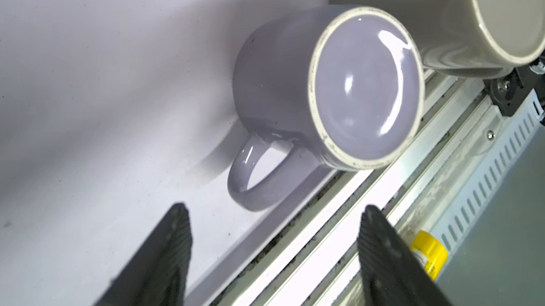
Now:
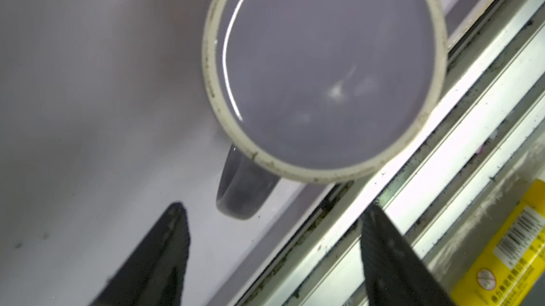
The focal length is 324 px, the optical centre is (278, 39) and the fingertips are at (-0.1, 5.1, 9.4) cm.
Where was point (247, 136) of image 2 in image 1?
[322, 124]
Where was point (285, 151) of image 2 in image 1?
[338, 139]
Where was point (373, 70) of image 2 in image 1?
[388, 104]
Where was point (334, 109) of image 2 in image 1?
[365, 122]
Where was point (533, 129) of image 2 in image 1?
[418, 194]
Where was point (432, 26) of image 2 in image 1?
[419, 89]
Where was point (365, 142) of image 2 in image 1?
[377, 149]
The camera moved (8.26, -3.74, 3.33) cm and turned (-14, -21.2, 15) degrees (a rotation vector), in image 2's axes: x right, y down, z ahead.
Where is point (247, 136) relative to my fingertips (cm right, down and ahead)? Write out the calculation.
Match in image 1: (322, 124)
Lens distortion: small
Corrected for the turn = (322, 124) rotated by (14, 21.2, -15) degrees = (466, 16)
Disparity in x = 466 - 247 = 219 px
Pixels from centre = 466 - 278 = 188 px
Depth = (focal length · move right - pixels from centre · move ahead) / disparity = (324 · 8.26 - 188 · 3.33) / 219 = (2676.24 - 626.04) / 219 = 2050.2 / 219 = 9.4 cm
Right of the camera ≈ -0.9 cm
Down from the camera ≈ 2.6 cm
Offset = (right, down, depth) - fingertips = (-0.9, 2.6, 9.4) - (-0.1, 5.1, 9.4) = (-0.8, -2.5, 0.0) cm
Would the fingertips close on that exact spot? no
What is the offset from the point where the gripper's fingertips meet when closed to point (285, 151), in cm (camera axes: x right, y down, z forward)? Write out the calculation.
Match in image 1: (338, 139)
Lens distortion: small
Corrected for the turn = (338, 139) rotated by (14, 21.2, -15) degrees = (489, 28)
Disparity in x = 489 - 285 = 204 px
Pixels from centre = 489 - 278 = 211 px
Depth = (focal length · move right - pixels from centre · move ahead) / disparity = (324 · 8.26 - 211 · 3.33) / 204 = (2676.24 - 702.63) / 204 = 1973.61 / 204 = 9.7 cm
Right of the camera ≈ 0.2 cm
Down from the camera ≈ 3.1 cm
Offset = (right, down, depth) - fingertips = (0.2, 3.1, 9.7) - (-0.1, 5.1, 9.4) = (0.3, -2.0, 0.3) cm
Would the fingertips close on that exact spot? maybe
